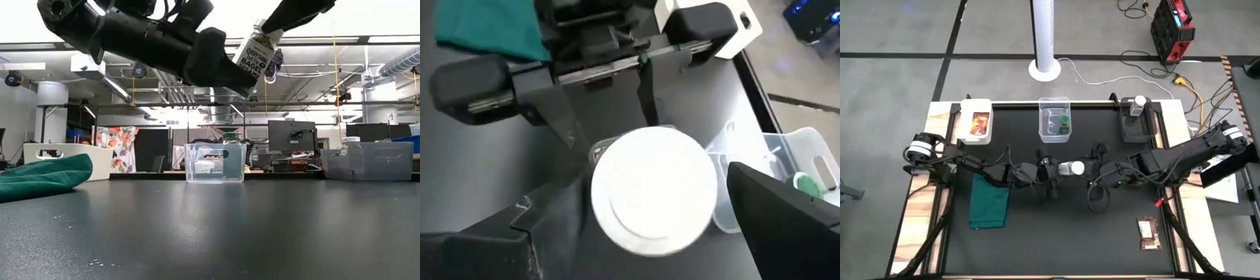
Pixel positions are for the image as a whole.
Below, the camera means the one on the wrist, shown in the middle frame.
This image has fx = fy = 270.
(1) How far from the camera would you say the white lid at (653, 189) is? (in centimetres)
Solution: 8.9 centimetres
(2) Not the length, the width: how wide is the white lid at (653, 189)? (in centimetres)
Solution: 4.2 centimetres
